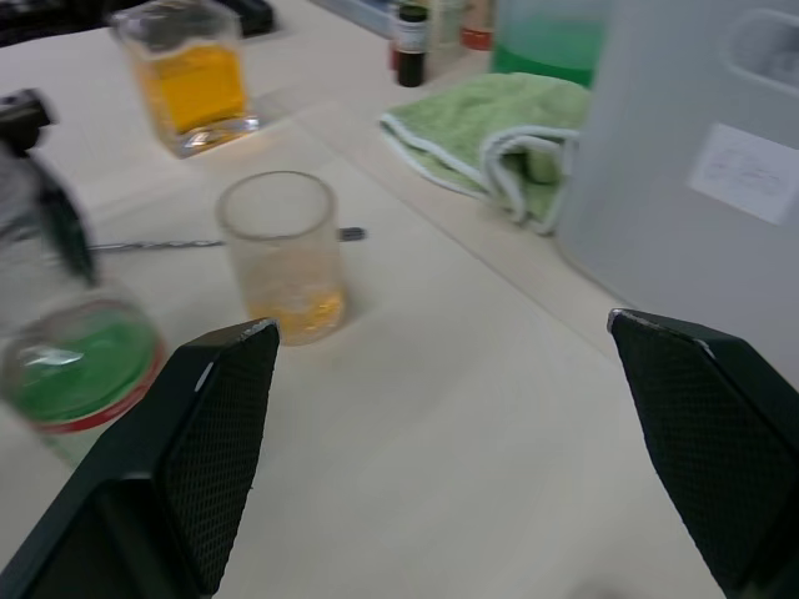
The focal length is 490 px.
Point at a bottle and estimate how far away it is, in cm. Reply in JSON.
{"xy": [181, 43], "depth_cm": 42.6}
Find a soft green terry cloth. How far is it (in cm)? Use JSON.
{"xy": [495, 137], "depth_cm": 39.7}
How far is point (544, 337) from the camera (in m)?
0.35
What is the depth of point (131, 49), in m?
0.42
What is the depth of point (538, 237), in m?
0.42
